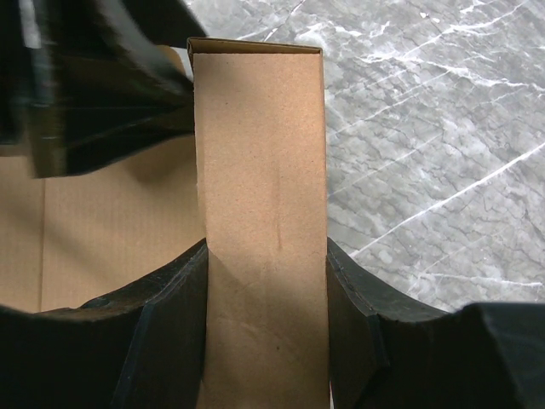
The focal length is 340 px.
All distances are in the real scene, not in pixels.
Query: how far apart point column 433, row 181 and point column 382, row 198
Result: around 1.6 inches
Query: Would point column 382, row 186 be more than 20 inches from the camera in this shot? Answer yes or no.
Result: no
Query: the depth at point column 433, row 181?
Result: around 9.0 inches
